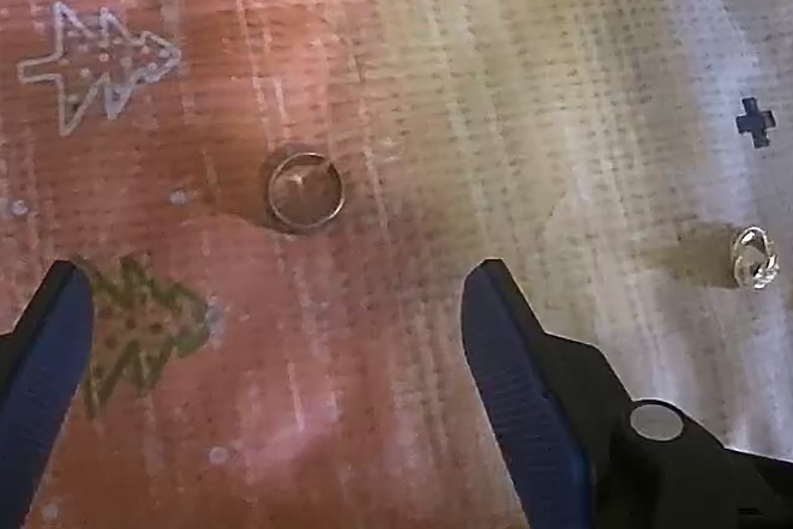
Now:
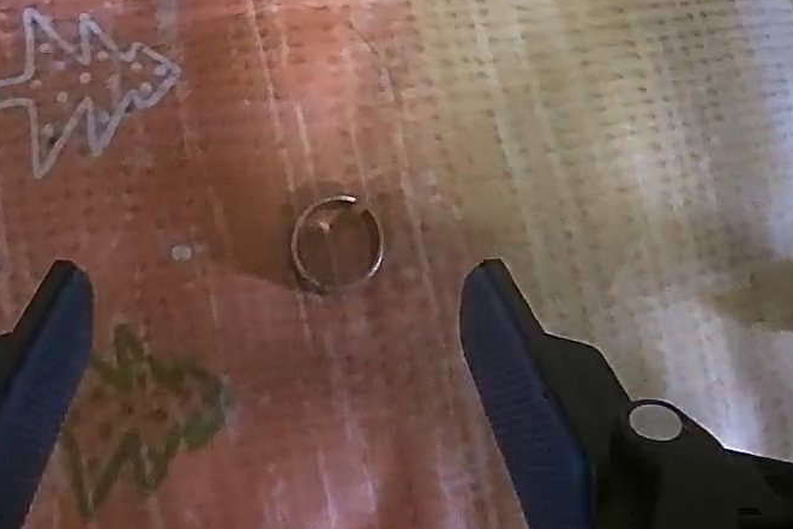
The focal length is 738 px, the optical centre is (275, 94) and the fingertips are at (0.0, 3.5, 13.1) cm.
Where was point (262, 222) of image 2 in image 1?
[245, 175]
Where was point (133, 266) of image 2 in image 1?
[139, 208]
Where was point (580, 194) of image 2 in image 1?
[514, 158]
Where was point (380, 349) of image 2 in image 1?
[343, 282]
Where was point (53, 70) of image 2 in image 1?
[78, 51]
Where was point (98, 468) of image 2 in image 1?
[104, 373]
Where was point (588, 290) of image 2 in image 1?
[522, 237]
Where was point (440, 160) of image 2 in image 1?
[397, 128]
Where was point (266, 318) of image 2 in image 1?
[247, 252]
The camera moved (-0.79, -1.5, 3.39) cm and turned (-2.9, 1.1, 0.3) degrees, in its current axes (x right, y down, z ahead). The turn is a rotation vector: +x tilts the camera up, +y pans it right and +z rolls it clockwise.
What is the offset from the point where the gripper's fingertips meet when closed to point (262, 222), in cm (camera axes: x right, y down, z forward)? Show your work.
Same point in image 1: (245, 175)
Lens distortion: small
Corrected for the turn = (245, 175) rotated by (2.9, -1.1, -0.3) degrees = (231, 138)
Parallax in y = 138 - 222 = -84 px
Pixels from centre = 138 - 94 = 44 px
Depth = (focal length × move down - pixels from centre × move ahead) / parallax = (738 × (-1.5) - 44 × 3.39) / (-84) = (-1107 - 149.16) / (-84) = -1256.16 / (-84) = 15.0 cm
Right of the camera = (x - centre x) × depth / focal length = (262 - 275) × 15.0 / 738 = -0.3 cm
Down from the camera = (y - centre y) × depth / focal length = (222 - 94) × 15.0 / 738 = 2.6 cm
Offset = (right, down, depth) - fingertips = (-0.3, 2.6, 15.0) - (0.0, 3.5, 13.1) = (-0.3, -0.9, 1.9) cm
If I closed now, would that point be between the fingertips? no
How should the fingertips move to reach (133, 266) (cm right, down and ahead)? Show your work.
Same point in image 1: (139, 208)
Lens distortion: small
Corrected for the turn = (139, 208) rotated by (2.9, -1.1, -0.3) degrees = (126, 171)
Parallax in y = 171 - 266 = -95 px
Pixels from centre = 171 - 94 = 77 px
Depth = (focal length × move down - pixels from centre × move ahead) / parallax = (738 × (-1.5) - 77 × 3.39) / (-95) = (-1107 - 261.03) / (-95) = -1368.03 / (-95) = 14.4 cm
Right of the camera ≈ -2.9 cm
Down from the camera ≈ 3.5 cm
Offset = (right, down, depth) - fingertips = (-2.9, 3.5, 14.4) - (0.0, 3.5, 13.1) = (-2.9, 0.0, 1.3) cm
If I closed now, would that point be between the fingertips? maybe
